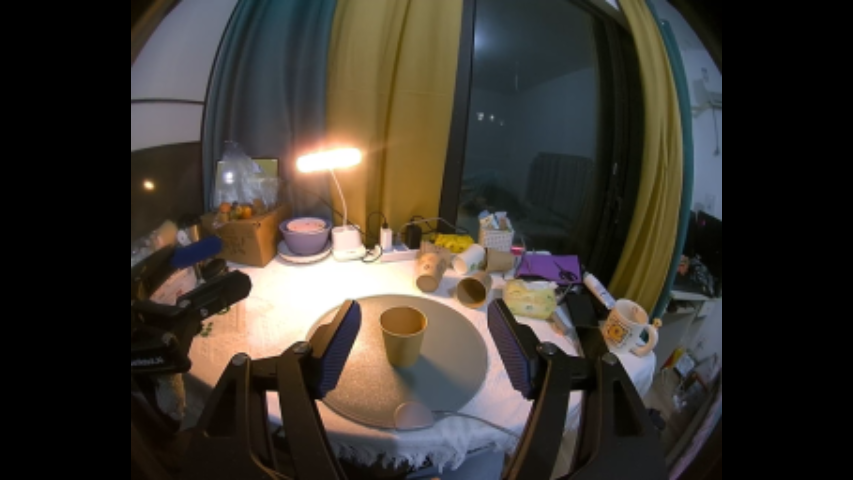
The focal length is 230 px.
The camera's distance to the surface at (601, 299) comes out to 42.4 centimeters.
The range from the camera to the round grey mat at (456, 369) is 32.0 centimeters.
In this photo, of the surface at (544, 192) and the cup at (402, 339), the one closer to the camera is the cup at (402, 339).
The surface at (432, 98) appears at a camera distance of 54.1 centimeters.
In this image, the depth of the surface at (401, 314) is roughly 34.3 centimeters.
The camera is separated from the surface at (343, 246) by 66.8 centimeters.
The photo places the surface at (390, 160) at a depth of 62.5 centimeters.
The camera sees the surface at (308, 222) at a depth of 66.5 centimeters.
